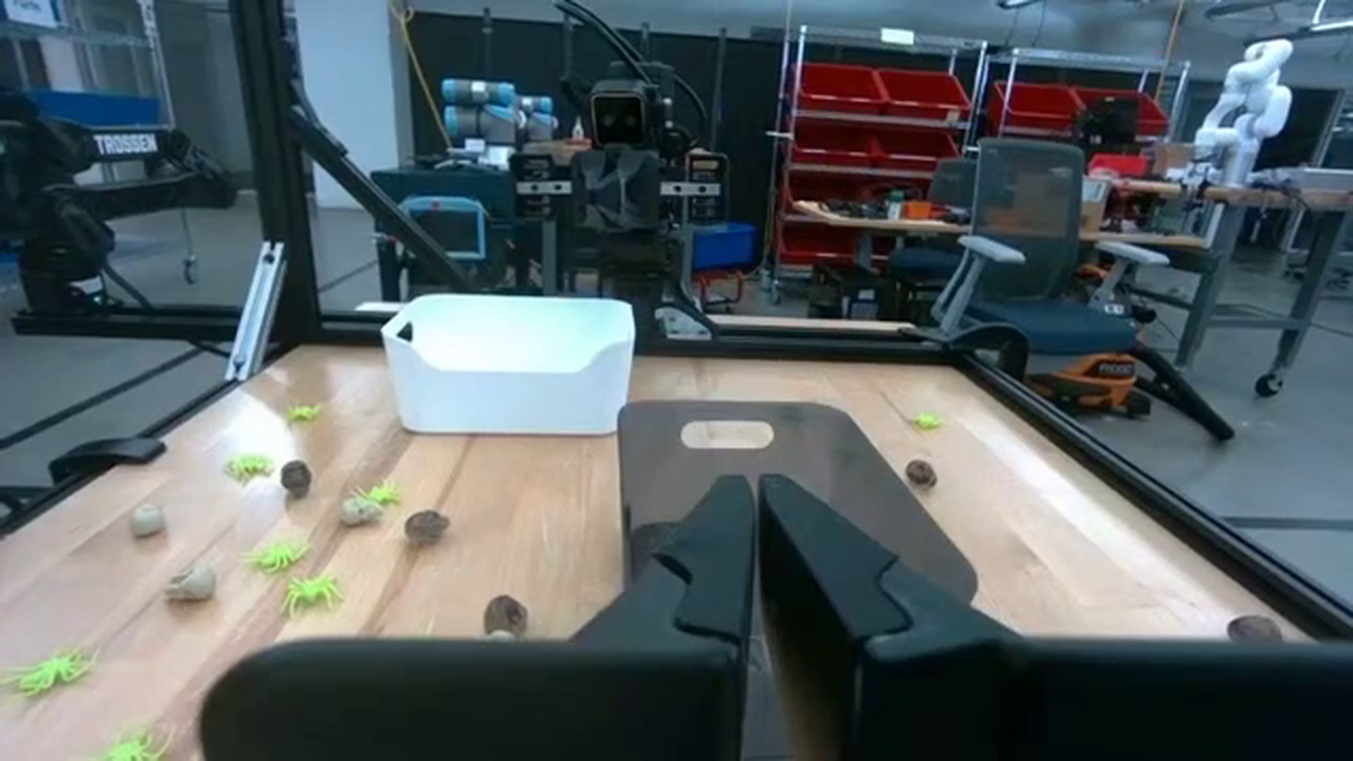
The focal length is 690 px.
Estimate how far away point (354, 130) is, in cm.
391.5
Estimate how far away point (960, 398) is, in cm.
56.4
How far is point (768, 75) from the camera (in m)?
3.301
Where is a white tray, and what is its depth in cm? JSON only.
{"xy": [542, 345], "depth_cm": 53.1}
